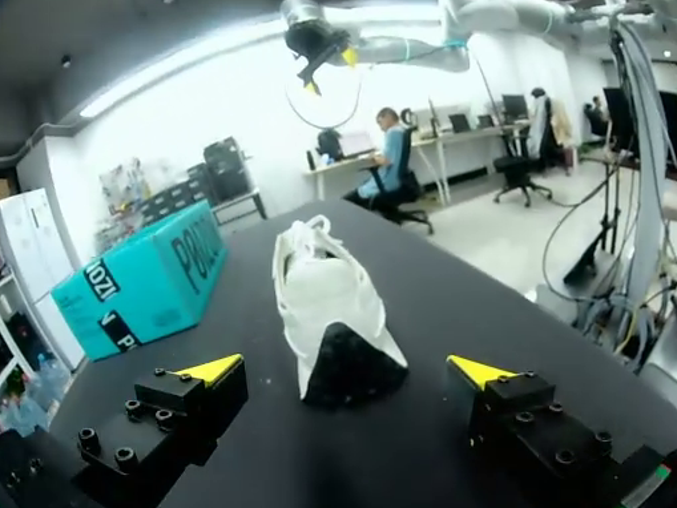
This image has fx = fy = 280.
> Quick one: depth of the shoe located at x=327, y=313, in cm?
18.0 cm
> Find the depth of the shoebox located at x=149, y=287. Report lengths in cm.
35.4 cm
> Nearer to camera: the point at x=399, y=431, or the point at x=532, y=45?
the point at x=399, y=431
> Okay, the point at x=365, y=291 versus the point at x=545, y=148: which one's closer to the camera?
the point at x=365, y=291
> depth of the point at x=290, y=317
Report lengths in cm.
18.9 cm
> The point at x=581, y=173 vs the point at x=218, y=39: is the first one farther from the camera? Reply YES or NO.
YES
